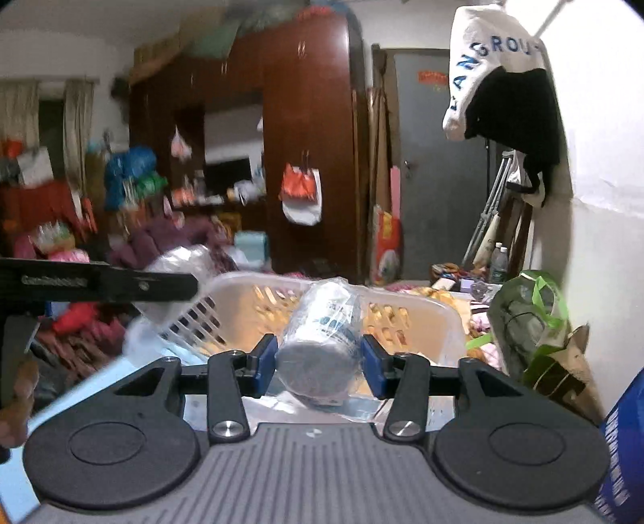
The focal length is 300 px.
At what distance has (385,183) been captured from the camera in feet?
8.138

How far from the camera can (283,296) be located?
1.164 feet

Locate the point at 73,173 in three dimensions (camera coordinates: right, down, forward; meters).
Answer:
(-2.912, -1.131, 2.527)

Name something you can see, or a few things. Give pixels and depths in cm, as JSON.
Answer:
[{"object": "grey door", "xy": [439, 169], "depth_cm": 227.0}, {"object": "orange sign", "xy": [433, 79], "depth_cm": 201.3}, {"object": "white bag", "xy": [483, 53], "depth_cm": 72.4}]

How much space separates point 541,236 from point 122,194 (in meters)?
3.512

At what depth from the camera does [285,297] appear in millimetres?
354

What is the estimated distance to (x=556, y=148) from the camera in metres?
0.772

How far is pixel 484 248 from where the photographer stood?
59.06 inches

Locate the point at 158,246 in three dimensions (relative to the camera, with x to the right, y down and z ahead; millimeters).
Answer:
(-562, -79, 944)

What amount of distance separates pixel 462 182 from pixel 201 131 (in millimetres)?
2840

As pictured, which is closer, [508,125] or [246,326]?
[246,326]

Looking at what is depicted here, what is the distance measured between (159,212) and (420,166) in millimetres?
2567

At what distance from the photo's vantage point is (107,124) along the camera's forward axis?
9.080 ft

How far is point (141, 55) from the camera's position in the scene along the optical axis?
2470 mm

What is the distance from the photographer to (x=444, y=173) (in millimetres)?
2263

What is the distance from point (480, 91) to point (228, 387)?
3.643ft

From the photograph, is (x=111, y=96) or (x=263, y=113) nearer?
(x=263, y=113)

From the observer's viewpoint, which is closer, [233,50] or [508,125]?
[508,125]
